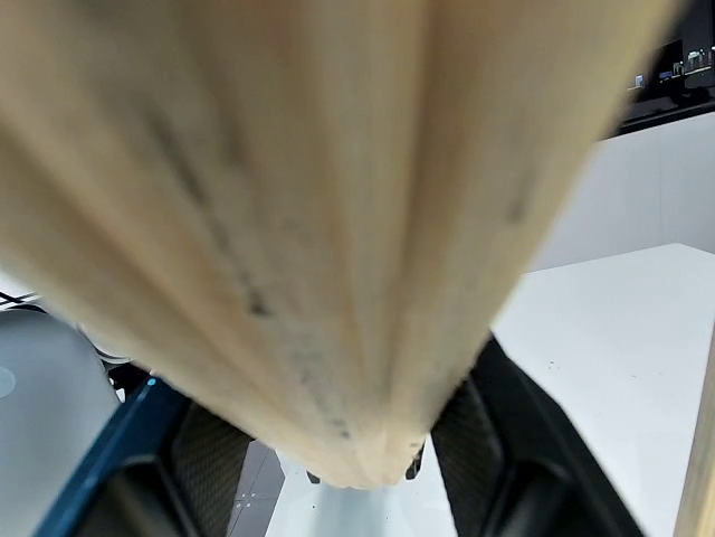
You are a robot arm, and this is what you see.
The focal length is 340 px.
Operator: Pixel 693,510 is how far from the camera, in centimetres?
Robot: 19.3 centimeters.
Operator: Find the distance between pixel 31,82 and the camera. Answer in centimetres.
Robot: 4.5 centimeters.
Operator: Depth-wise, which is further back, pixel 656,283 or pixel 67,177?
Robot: Pixel 656,283.
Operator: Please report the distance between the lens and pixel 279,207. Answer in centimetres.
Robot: 4.2 centimeters.
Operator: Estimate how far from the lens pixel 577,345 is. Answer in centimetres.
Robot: 52.2 centimeters.
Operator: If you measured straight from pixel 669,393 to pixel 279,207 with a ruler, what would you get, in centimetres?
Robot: 53.5 centimeters.
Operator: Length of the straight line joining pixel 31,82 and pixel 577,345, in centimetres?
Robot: 63.1 centimeters.
